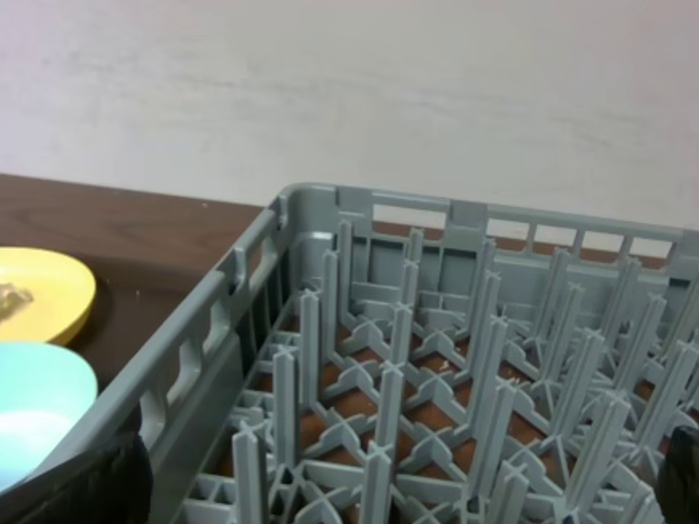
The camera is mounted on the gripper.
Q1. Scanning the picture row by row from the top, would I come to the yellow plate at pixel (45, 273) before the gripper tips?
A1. Yes

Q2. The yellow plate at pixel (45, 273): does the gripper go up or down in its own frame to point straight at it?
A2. Down

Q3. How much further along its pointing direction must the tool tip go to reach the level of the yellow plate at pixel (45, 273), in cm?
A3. 31.7 cm

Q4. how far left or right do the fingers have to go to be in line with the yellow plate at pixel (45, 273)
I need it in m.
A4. Left: 0.291 m

